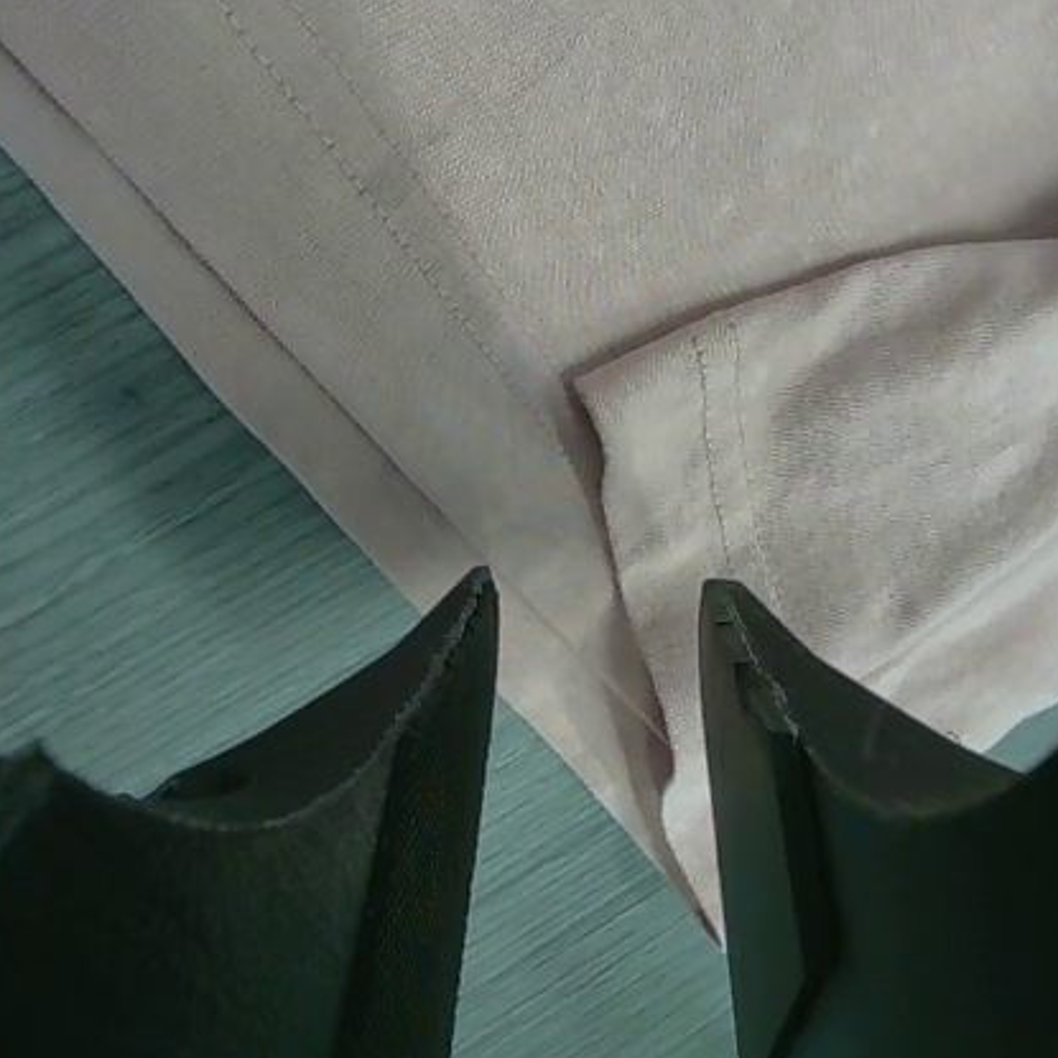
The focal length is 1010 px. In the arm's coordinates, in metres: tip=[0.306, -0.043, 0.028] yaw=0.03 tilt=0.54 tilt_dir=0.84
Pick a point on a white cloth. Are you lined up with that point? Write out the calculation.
White cloth: pixel (651, 223)
Where the gripper would land: (568, 539)
Offset right in the picture: about 0.014 m
Offset up in the picture: about 0.051 m
Picture right, in the arm's axes = (cos(yaw), sin(yaw)) = (cos(0.03), sin(0.03)) = (1.000, 0.030)
Picture up, in the arm's axes = (-sin(yaw), cos(yaw)) = (-0.030, 1.000)
Move = offset right * picture right + offset up * picture up = 0.014 * (1.000, 0.030) + 0.051 * (-0.030, 1.000) = (0.012, 0.051) m
Target = tip + move = (0.306, -0.043) + (0.012, 0.051) = (0.318, 0.008) m
Length of the move = sqrt(0.012^2 + 0.051^2) = 0.052 m
Lined up (within 0.02 m)? 0.052 >= 0.02, so no
